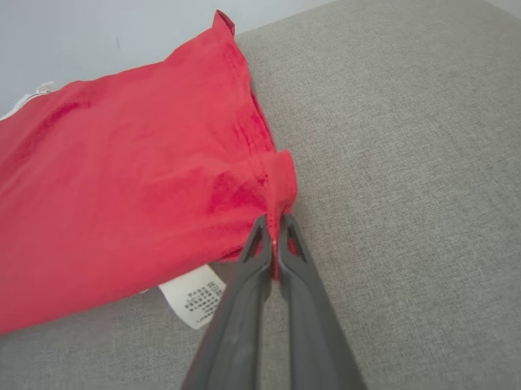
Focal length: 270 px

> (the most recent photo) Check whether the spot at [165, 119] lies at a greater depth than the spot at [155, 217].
yes
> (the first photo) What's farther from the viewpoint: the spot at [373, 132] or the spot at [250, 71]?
The spot at [250, 71] is farther.
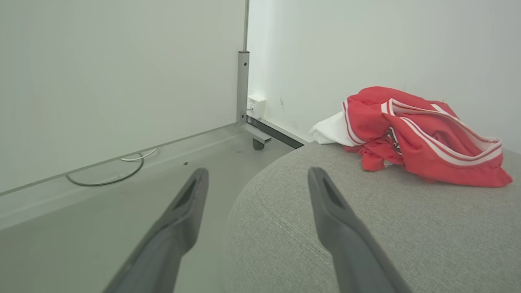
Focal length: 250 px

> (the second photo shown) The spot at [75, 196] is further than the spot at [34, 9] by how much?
The spot at [75, 196] is farther by 6.7 in.
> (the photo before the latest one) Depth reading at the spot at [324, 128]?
Around 7.8 in.
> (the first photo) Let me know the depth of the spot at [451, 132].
Around 6.6 in.
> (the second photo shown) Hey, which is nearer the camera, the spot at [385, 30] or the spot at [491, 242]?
the spot at [491, 242]
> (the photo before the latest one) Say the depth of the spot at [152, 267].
I'd estimate 5.6 in.
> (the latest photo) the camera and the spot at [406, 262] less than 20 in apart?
yes
